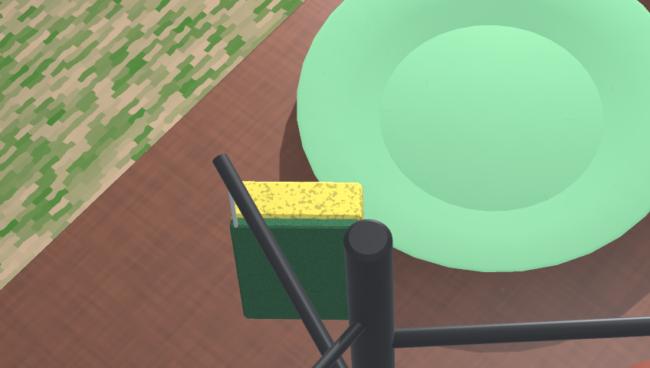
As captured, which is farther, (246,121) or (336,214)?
(246,121)

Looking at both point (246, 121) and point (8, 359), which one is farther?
point (246, 121)

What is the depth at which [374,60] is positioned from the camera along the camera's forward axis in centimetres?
119.6

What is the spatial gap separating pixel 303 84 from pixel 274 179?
66 mm

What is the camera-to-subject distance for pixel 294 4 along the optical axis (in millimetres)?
2249

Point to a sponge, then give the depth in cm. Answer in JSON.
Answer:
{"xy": [304, 243], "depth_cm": 94.9}

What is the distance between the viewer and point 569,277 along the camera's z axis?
1113 millimetres

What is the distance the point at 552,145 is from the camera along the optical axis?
1160 mm

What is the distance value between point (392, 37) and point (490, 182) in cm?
13.0

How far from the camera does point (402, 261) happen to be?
3.687ft

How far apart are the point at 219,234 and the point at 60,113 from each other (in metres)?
1.075

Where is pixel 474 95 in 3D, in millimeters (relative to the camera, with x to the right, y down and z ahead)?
(101, -59, 1183)

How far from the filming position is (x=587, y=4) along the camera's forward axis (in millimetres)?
1205

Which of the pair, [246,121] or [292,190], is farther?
[246,121]

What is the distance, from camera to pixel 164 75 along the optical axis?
2.199m

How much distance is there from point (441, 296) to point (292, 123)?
0.538 feet

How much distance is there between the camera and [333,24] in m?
1.197

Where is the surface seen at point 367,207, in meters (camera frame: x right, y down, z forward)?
(0.027, 0.015, 1.125)
